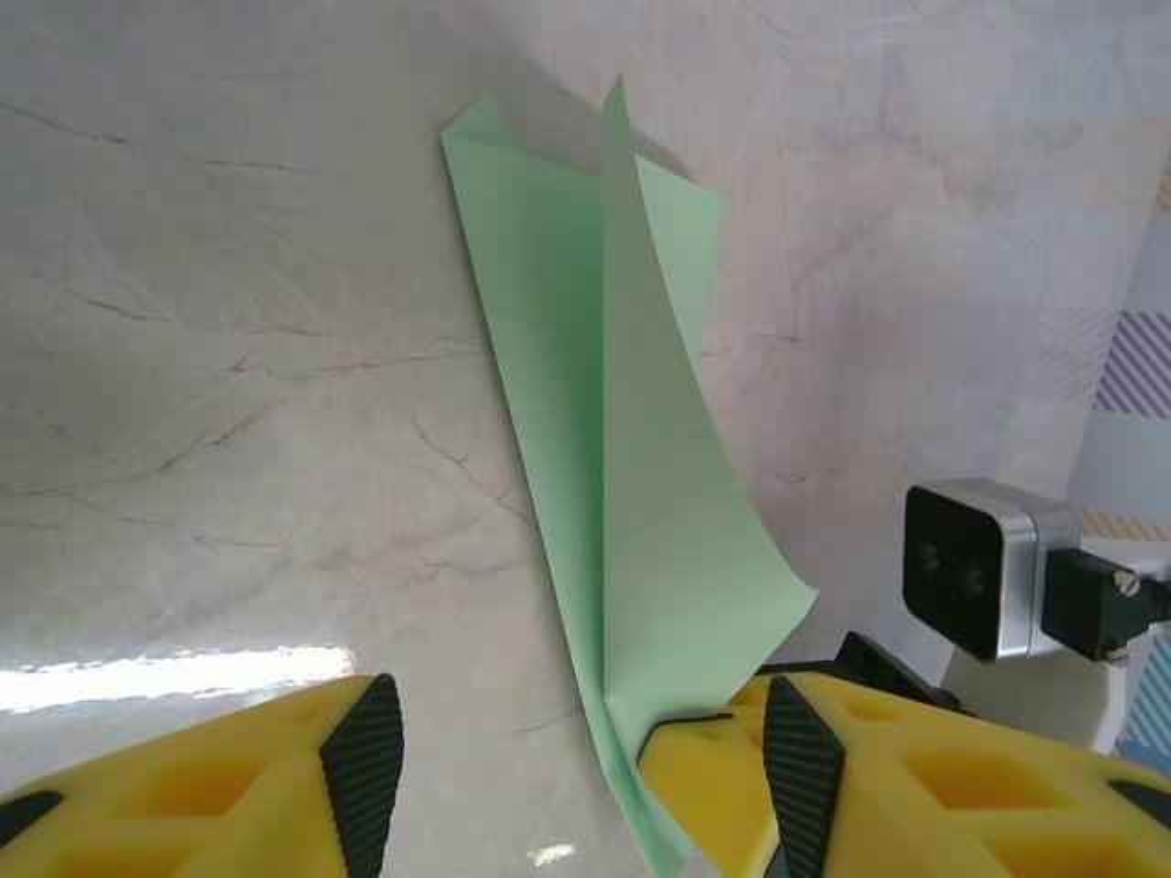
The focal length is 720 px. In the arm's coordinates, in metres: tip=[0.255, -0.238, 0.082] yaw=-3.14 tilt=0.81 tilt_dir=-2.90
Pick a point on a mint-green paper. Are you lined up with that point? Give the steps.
Mint-green paper: at (681, 595)
Spot straight below the gripper: (334, 562)
Gap right in the picture ~ 0.066 m
Gap up in the picture ~ -0.021 m
Picture right, in the arm's axes = (cos(yaw), sin(yaw)) = (cos(-3.14), sin(-3.14)) = (-1.000, -0.002)
Picture up, in the arm's axes = (-sin(yaw), cos(yaw)) = (0.002, -1.000)
Move = gap right * picture right + gap up * picture up = 0.066 * (-1.000, -0.002) + (-0.021) * (0.002, -1.000) = (-0.066, 0.021) m
Target = tip + move = (0.255, -0.238) + (-0.066, 0.021) = (0.189, -0.217) m
Length of the move = sqrt((-0.066)**2 + 0.021**2) = 0.069 m
Lined up (within 0.02 m)? 0.069 >= 0.02, so no
